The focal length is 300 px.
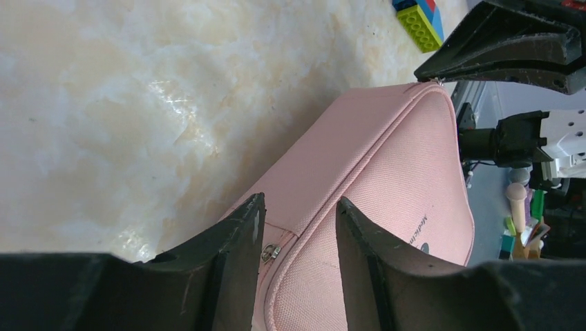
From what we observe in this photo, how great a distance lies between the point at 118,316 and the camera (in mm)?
36

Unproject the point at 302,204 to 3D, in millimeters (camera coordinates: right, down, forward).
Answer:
(3, 25, 193)

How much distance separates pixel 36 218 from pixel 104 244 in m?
0.039

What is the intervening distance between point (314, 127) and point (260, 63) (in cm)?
7.6

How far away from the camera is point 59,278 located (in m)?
0.032

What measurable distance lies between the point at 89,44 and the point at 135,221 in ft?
0.378

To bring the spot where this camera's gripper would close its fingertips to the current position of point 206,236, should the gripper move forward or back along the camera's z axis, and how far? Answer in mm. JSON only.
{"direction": "back", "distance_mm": 57}

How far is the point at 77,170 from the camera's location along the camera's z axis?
178 mm

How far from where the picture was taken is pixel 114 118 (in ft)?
0.625

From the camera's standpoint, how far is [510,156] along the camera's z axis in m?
0.501

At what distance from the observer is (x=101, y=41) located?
0.184 m

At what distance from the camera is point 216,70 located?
0.784ft

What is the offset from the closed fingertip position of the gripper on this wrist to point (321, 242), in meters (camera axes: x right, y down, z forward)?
(0.015, 0.029, 0.040)

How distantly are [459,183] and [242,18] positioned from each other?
0.262 m

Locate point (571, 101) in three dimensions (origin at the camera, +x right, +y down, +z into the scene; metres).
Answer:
(0.666, -0.157, 0.720)

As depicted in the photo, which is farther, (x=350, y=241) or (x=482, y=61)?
(x=482, y=61)

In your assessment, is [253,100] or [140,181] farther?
[253,100]

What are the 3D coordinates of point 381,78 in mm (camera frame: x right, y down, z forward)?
(115, -119, 409)

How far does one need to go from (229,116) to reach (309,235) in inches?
4.94

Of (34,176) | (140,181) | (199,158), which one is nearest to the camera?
(34,176)

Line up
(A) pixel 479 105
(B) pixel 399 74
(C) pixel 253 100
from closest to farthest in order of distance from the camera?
(C) pixel 253 100 → (B) pixel 399 74 → (A) pixel 479 105

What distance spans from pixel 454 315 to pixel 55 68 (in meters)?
0.219

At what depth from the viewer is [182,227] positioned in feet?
0.736

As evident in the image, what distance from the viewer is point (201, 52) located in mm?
229

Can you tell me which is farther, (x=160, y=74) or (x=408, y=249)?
(x=160, y=74)

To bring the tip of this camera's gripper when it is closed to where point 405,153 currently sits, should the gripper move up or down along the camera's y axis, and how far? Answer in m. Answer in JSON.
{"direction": "up", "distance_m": 0.029}

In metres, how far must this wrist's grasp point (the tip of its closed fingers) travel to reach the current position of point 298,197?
0.053
